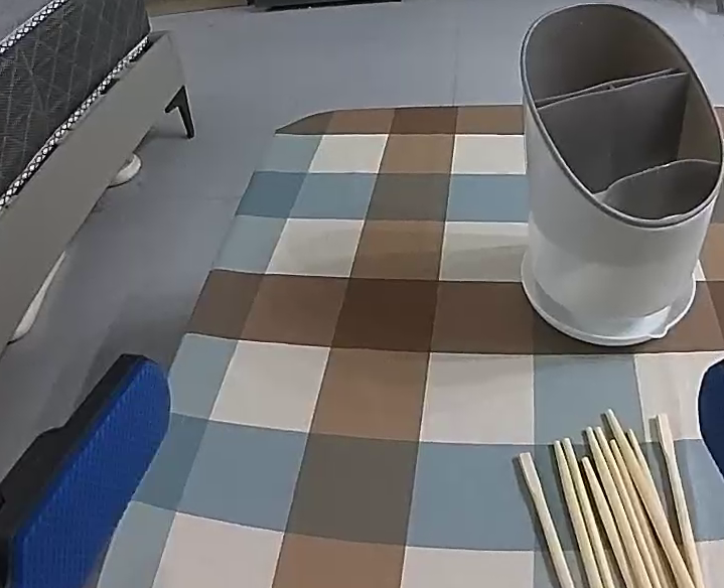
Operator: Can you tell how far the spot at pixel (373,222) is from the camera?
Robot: 47.5 cm
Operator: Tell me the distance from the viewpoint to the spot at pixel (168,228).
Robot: 107.9 cm
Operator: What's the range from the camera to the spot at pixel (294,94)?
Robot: 139.2 cm
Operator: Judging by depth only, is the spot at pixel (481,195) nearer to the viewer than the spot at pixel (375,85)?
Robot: Yes
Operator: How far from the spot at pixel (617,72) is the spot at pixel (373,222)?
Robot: 21.8 cm
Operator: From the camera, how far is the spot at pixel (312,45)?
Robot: 158.9 cm
